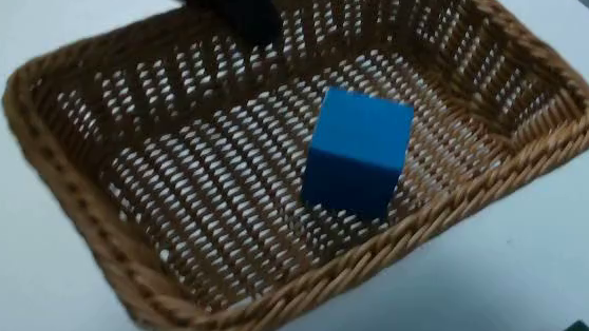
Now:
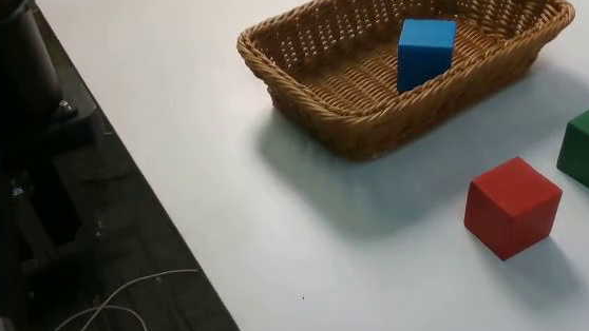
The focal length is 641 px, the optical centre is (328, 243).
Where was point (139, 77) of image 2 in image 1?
out of view
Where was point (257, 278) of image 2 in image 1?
out of view
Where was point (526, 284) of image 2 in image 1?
out of view
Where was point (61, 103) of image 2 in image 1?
out of view
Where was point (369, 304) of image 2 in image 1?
out of view
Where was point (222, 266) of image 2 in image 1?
out of view
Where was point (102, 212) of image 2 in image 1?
out of view
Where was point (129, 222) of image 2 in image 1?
out of view
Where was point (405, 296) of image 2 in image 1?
out of view
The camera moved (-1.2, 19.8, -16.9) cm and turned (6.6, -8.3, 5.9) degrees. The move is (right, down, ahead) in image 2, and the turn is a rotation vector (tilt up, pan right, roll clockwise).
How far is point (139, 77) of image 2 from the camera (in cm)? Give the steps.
Match in image 1: out of view, so can't triangulate
Estimated depth ≈ 70.0 cm
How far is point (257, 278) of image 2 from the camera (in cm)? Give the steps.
Match in image 1: out of view, so can't triangulate
Estimated depth ≈ 49.8 cm
